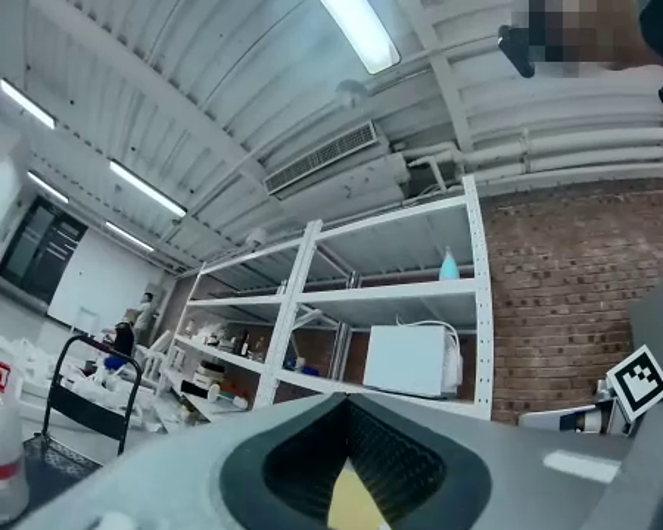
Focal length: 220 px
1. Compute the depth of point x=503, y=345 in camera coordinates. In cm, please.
100.3 cm
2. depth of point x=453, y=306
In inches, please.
34.5 in
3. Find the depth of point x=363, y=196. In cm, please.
193.9 cm
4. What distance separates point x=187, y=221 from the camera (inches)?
135.4 in
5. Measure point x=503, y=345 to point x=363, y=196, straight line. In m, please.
1.566 m
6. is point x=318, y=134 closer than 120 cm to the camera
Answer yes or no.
No
